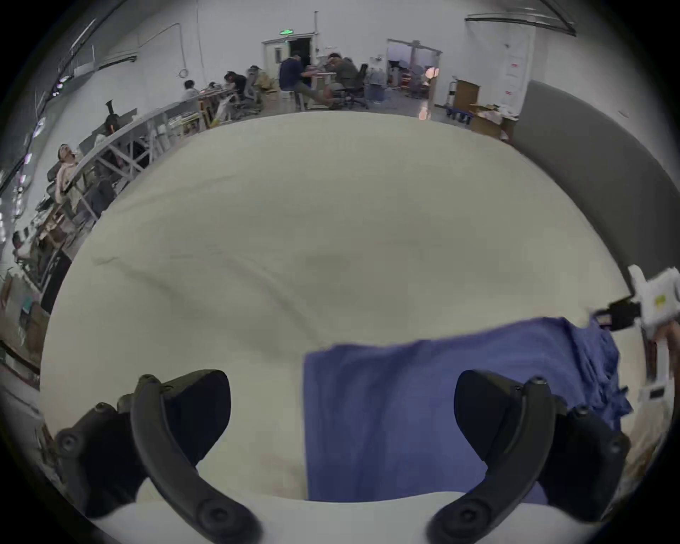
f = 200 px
**Question:** How far does the point at 349,190 lie from the point of view of this shot, in millimeters? Just the number.
**Answer:** 322

**Question:** Next: the point at 269,177 or the point at 440,145, which is closer to the camera?
**Answer:** point at 269,177

**Question:** distance from camera to the point at 255,127, in millimeters? Just the number.
**Answer:** 633

**Question:** Which would the camera see as farther away: the point at 452,142 or the point at 287,165?
**Answer:** point at 452,142

